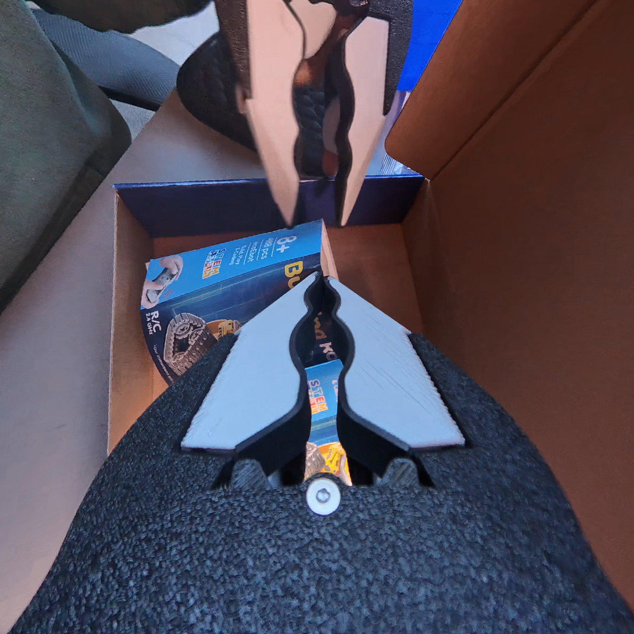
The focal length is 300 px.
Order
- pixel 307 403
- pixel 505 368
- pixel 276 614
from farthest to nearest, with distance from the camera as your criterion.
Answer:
pixel 505 368 → pixel 307 403 → pixel 276 614

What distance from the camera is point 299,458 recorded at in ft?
0.68

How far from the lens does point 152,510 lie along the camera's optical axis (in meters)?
0.06

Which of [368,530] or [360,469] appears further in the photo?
[360,469]

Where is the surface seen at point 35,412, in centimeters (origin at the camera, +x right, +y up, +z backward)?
(-19.1, -6.5, -21.2)

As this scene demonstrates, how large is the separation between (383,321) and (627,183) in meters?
0.11

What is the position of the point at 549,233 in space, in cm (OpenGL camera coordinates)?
(11.2, 4.0, -13.7)

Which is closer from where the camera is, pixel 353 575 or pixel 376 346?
pixel 353 575

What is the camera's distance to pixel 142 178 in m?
0.26

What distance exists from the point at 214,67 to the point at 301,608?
37.1 cm

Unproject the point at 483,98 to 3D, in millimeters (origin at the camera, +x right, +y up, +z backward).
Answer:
(91, 119, -153)

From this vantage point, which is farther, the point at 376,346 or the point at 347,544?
the point at 376,346

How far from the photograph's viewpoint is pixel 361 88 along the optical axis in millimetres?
150

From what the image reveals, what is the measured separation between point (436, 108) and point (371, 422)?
0.18 meters

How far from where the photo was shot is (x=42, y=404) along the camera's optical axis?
213 millimetres

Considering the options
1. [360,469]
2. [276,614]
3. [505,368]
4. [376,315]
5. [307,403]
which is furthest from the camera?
[360,469]

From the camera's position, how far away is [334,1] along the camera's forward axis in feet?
0.46

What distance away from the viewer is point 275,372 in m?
0.08

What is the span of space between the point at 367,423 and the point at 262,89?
15.3 centimetres

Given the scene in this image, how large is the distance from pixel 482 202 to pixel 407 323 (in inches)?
4.34

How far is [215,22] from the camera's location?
1.268 ft

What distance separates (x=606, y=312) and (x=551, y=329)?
2.6cm

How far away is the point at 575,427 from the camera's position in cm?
13.6
